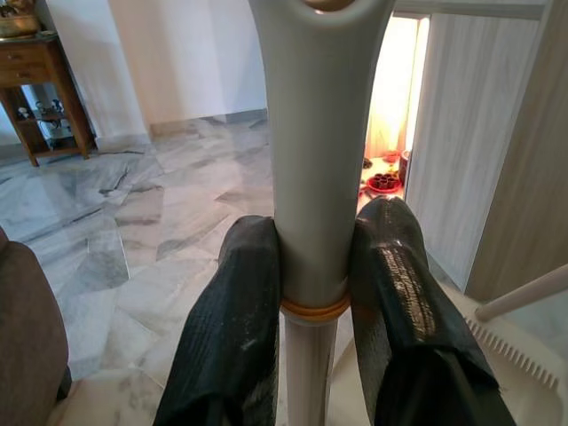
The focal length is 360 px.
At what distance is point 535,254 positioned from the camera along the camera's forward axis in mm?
1006

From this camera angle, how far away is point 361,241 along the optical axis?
85mm

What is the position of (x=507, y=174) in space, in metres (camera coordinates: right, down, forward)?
(0.510, -0.089, 0.836)

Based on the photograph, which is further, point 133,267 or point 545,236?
point 133,267

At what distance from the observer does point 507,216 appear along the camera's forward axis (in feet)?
2.964

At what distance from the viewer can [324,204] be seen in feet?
0.259

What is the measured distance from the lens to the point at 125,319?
1.107m

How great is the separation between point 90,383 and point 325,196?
1.096 meters

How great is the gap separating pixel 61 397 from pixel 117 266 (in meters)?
0.504

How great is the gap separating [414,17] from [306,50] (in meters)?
1.209

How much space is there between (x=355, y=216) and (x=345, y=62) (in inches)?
1.48

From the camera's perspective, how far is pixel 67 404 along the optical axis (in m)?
0.891

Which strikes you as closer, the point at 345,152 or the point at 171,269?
the point at 345,152

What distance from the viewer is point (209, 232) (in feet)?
4.771

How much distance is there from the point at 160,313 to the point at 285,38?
1.179m

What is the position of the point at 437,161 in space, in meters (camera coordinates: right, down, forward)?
(0.439, -0.152, 1.061)

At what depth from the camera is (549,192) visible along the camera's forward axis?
0.893 metres

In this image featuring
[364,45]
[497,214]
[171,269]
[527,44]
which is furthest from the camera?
[171,269]

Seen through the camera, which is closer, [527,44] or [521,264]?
[527,44]

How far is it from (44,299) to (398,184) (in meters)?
1.344

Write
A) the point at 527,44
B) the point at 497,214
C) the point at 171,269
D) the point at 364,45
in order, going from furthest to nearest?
the point at 171,269, the point at 497,214, the point at 527,44, the point at 364,45

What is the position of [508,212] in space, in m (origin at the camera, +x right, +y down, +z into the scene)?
(0.549, 0.000, 0.897)

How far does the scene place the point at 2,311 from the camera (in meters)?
0.734
